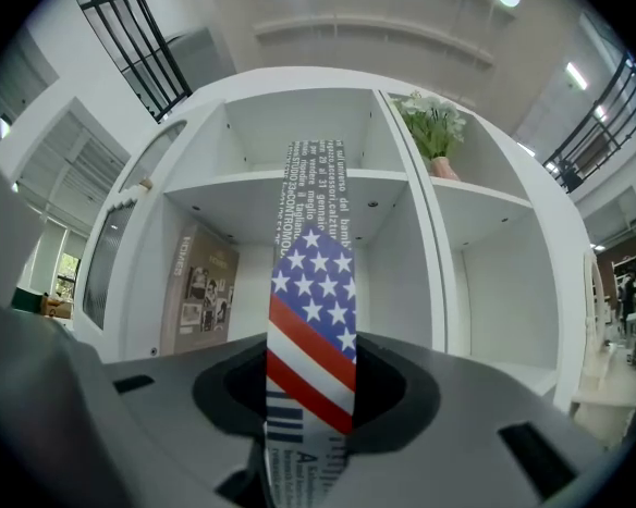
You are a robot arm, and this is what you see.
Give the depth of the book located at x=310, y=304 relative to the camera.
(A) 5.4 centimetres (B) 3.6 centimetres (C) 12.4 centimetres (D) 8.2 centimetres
D
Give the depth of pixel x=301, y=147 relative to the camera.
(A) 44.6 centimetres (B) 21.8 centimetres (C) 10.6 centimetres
C
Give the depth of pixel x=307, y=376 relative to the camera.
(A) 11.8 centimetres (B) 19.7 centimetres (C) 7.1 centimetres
C
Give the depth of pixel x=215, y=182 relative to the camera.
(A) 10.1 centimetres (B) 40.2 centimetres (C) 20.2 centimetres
C
